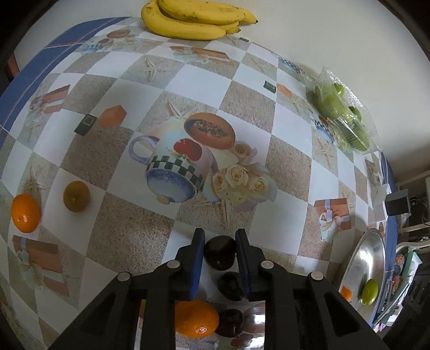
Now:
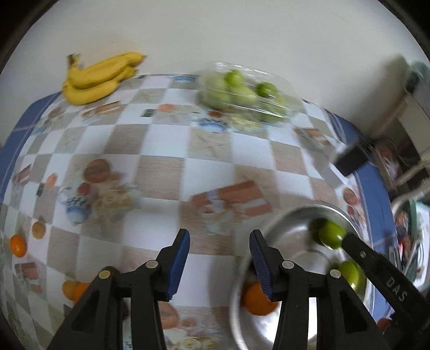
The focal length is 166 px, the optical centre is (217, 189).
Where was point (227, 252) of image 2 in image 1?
[326, 258]
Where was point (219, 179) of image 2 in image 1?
[331, 190]
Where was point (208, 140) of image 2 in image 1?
[323, 147]
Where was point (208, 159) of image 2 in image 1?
[325, 167]
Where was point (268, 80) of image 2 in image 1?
[358, 107]
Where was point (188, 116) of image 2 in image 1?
[306, 112]
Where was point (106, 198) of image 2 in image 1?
[230, 175]
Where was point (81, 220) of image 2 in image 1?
[182, 197]
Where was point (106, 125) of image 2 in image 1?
[216, 74]
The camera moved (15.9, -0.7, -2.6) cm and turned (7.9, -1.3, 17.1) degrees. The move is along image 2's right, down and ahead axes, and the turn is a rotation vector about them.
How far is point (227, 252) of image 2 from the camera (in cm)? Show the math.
In image 1: (326, 258)
Lens distortion: too large to triangulate
Depth ≈ 18.0 cm
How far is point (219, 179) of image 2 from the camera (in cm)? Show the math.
In image 1: (331, 190)
Lens distortion: too large to triangulate
Depth ≈ 21.7 cm
